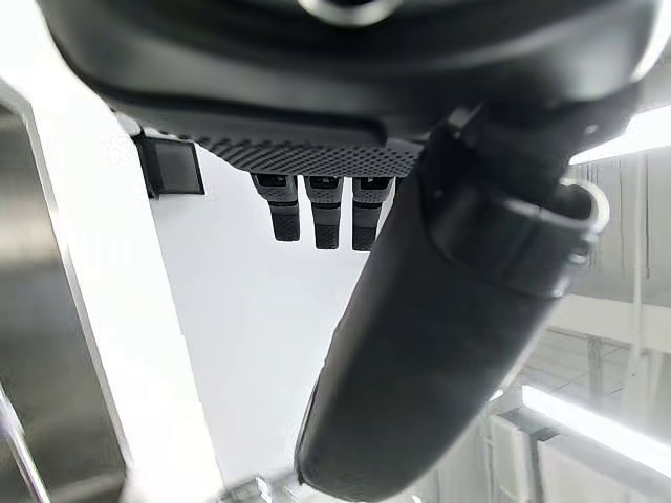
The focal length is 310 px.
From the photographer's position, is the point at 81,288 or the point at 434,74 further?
the point at 81,288

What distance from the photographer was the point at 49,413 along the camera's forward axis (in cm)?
29.2

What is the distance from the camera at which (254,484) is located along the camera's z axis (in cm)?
35.7

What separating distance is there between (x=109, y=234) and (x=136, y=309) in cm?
13.8

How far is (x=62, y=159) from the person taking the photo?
14.21 inches

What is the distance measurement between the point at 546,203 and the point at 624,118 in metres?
0.017

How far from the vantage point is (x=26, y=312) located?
0.283 m

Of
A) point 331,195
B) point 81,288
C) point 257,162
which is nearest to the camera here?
point 257,162

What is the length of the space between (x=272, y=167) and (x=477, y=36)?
61 mm

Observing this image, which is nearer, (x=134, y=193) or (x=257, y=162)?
(x=257, y=162)

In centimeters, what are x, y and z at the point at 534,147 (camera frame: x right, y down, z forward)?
(2.6, -1.7, 4.4)

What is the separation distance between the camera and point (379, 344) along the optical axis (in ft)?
0.188

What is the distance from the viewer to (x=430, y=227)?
0.048 meters

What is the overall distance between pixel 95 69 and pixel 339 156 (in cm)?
4.8

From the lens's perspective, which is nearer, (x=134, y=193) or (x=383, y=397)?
(x=383, y=397)

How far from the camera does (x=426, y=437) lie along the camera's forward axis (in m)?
0.065

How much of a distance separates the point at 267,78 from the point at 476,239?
0.120ft

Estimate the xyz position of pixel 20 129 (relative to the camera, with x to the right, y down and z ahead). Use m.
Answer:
(-0.301, -0.125, 0.277)

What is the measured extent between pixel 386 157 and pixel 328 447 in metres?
0.071

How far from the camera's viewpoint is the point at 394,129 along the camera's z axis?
49mm

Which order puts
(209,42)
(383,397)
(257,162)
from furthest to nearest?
(257,162) → (383,397) → (209,42)

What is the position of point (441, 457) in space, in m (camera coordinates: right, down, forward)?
(0.020, 0.042, 0.069)

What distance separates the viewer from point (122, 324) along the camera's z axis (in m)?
0.445
